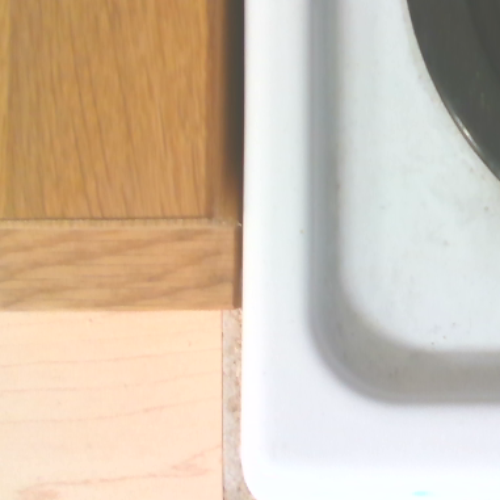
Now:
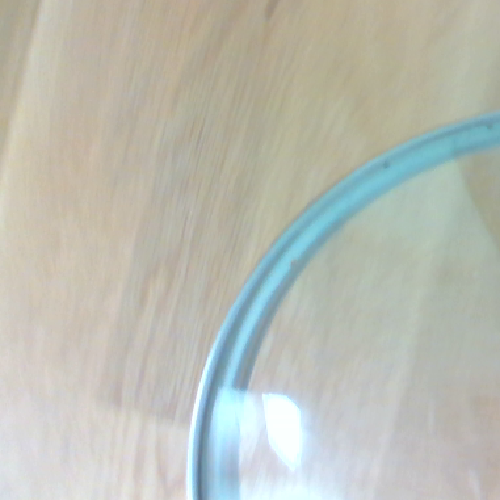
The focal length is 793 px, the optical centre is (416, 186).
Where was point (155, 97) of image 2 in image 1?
out of view
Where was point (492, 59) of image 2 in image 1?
out of view
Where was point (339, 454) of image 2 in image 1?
out of view
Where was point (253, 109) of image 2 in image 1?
out of view
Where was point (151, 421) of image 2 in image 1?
out of view
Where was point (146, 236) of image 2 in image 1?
out of view
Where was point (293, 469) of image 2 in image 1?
out of view
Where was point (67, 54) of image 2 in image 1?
out of view
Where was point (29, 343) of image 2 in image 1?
out of view
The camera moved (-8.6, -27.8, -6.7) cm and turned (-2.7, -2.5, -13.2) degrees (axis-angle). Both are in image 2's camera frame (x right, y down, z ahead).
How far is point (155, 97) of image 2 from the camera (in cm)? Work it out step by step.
In image 1: out of view, so can't triangulate
Estimated depth ≈ 27.2 cm
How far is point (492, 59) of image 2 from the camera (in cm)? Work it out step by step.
In image 1: out of view, so can't triangulate
Estimated depth ≈ 26.4 cm
